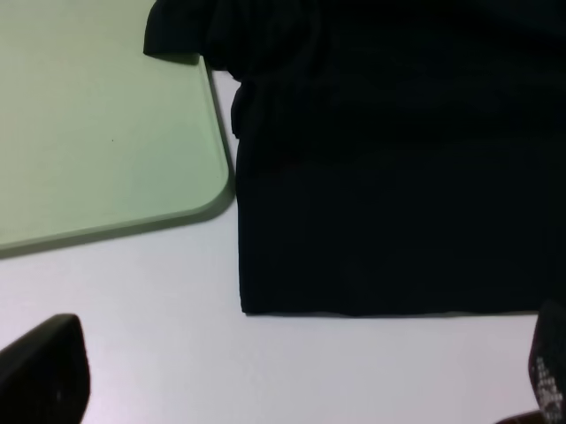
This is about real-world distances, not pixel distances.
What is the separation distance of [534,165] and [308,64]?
0.680 feet

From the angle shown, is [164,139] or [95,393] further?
[164,139]

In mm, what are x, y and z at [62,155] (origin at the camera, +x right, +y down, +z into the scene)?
(-175, -43, 430)

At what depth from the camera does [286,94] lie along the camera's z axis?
433mm

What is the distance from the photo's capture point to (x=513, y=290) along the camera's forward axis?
38.0cm

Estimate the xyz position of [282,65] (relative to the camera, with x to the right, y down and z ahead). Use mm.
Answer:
(0, -130, 489)

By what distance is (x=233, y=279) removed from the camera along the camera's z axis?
1.262 feet

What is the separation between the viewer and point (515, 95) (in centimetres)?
46.0

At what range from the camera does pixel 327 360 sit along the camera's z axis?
1.170ft

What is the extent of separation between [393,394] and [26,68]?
40.2 cm

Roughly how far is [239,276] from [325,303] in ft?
0.210

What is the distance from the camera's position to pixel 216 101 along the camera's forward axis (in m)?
0.468

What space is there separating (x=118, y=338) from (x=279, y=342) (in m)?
0.107

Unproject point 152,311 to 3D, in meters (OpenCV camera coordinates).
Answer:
(-0.089, 0.070, 0.371)

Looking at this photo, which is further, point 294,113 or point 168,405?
point 294,113

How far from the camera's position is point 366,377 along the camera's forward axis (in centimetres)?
35.1

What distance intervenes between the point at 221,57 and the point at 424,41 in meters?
0.189

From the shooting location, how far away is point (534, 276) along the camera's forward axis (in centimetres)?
38.6

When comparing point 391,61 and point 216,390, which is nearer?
point 216,390

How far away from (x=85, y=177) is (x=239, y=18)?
20.5cm

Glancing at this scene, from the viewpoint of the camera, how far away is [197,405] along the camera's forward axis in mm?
341
